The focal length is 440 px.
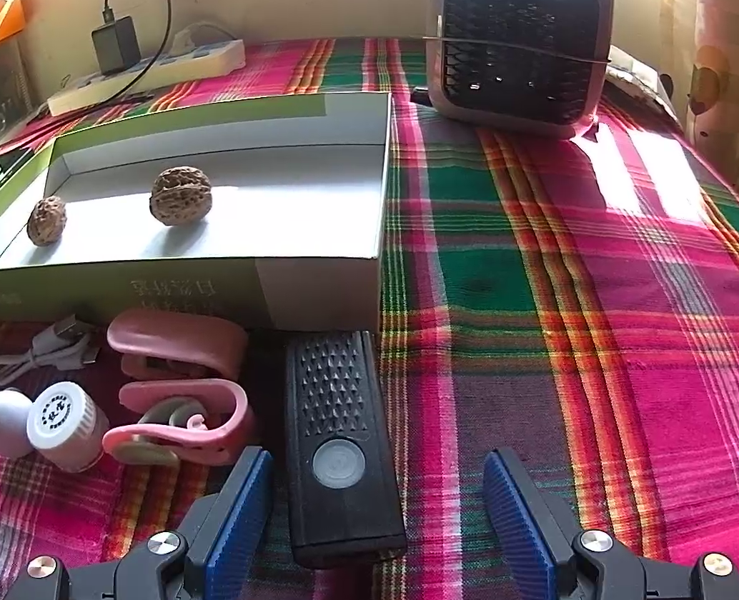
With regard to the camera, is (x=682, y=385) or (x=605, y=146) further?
(x=605, y=146)

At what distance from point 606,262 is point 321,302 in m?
0.133

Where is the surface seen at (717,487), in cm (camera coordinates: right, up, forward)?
(12.0, -6.0, 10.5)

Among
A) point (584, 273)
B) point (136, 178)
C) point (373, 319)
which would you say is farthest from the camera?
point (136, 178)

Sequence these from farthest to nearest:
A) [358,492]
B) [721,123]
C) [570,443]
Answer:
[721,123]
[570,443]
[358,492]

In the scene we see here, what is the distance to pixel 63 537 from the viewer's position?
100mm

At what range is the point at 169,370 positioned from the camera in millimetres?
138

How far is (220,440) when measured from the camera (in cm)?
11.1

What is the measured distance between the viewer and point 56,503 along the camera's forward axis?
0.109m

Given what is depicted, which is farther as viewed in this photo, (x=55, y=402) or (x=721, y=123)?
(x=721, y=123)

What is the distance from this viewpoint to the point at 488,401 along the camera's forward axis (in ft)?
0.446

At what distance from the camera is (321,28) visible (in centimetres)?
48.6

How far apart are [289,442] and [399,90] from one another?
31.9 cm

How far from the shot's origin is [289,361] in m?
0.123

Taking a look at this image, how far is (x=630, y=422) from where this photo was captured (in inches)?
4.98

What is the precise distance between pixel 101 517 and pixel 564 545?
0.427 feet

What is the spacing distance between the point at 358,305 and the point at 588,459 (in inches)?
3.54

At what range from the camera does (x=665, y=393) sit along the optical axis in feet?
0.438

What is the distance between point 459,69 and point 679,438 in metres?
0.238

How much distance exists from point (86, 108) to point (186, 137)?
0.952 feet

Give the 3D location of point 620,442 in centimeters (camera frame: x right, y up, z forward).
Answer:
(8.3, -4.5, 12.2)

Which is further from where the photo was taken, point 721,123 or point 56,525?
point 721,123

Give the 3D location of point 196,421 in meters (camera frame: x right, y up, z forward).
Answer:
(-0.050, -0.034, 0.116)
